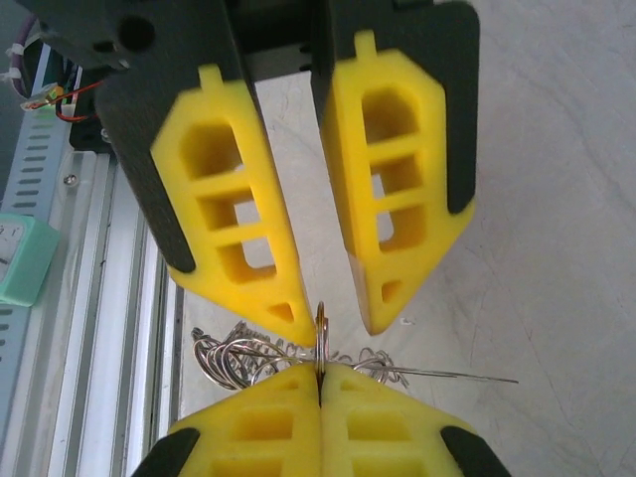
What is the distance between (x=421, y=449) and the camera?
0.058 meters

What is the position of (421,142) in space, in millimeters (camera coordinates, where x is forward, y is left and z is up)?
(78, -22, 20)

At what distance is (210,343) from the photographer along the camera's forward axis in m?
0.277

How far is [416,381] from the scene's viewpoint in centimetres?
27.3

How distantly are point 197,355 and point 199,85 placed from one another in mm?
234

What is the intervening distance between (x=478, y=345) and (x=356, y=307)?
93 millimetres

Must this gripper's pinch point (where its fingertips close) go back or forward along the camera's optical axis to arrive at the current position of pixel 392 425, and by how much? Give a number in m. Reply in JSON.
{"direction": "back", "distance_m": 0.022}

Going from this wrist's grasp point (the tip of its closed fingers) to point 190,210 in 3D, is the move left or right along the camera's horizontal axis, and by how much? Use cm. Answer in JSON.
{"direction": "left", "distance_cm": 2.6}

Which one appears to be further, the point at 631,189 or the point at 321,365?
the point at 631,189

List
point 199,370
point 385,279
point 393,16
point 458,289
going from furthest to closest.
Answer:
point 458,289 → point 199,370 → point 385,279 → point 393,16

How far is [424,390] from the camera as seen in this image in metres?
0.271

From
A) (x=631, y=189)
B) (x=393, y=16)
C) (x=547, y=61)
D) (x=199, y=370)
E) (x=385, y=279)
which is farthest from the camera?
(x=547, y=61)

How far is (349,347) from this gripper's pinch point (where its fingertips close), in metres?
0.193

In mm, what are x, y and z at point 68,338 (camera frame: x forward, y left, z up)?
(278, 176, -71)

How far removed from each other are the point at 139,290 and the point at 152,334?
0.035 m

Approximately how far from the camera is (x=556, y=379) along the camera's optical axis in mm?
276

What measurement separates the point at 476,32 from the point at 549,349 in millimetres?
281

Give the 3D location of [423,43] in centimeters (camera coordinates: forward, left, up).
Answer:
(7.1, -2.0, 3.6)

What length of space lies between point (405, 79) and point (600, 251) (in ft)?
1.063

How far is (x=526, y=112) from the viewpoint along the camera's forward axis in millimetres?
362

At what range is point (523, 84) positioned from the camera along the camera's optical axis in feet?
1.227

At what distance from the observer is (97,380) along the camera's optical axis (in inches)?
10.57

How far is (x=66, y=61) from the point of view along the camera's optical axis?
0.373m

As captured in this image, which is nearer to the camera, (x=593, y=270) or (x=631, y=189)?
(x=593, y=270)

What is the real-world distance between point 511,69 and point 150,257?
37.8 cm

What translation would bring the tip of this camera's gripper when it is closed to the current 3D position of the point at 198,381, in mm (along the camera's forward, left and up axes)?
(177, 81, -63)

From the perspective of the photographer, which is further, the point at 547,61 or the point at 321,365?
the point at 547,61
